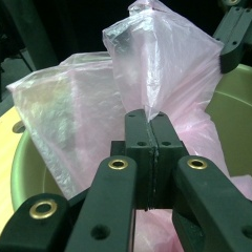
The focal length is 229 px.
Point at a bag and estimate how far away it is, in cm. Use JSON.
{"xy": [76, 114], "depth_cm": 15.2}
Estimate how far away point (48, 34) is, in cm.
147.5
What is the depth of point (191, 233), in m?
0.071
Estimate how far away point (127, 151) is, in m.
0.082
